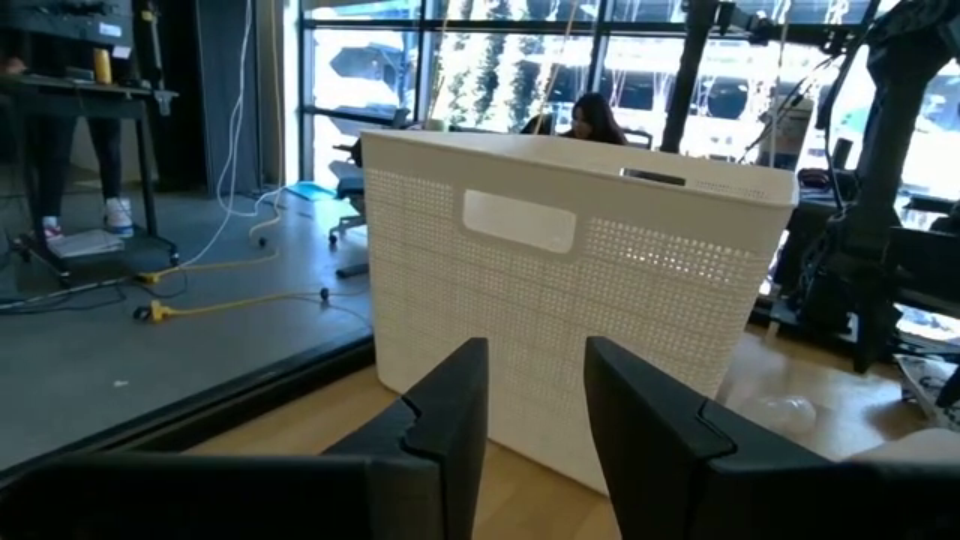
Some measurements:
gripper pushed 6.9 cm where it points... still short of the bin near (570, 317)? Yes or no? yes
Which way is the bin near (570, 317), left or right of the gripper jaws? right
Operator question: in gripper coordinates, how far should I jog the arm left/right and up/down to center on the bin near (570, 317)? right by 3.9 cm, then down by 6.4 cm
